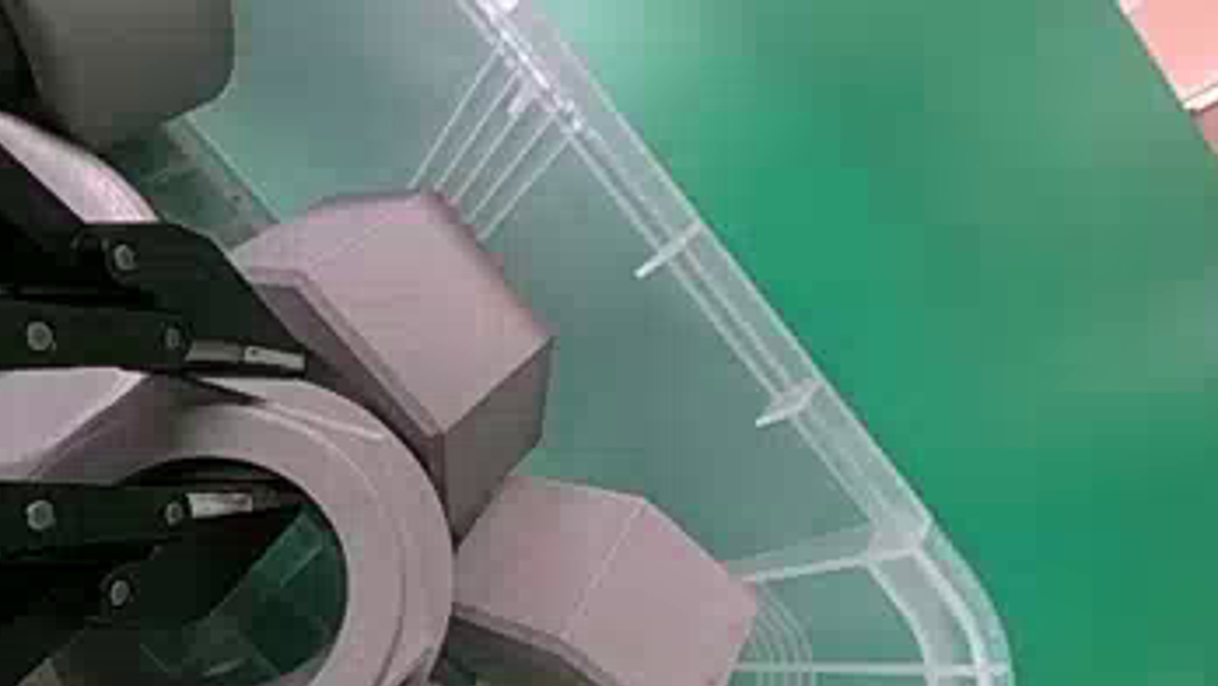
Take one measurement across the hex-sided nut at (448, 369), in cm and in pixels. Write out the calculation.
Real size ≈ 9.0 cm
Edges: (309, 211), (524, 456)
Size in pixels = √((524 - 309)² + (456 - 211)²) = 326 px
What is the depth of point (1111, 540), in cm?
50.6
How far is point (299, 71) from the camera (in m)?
0.214
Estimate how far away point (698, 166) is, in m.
0.409
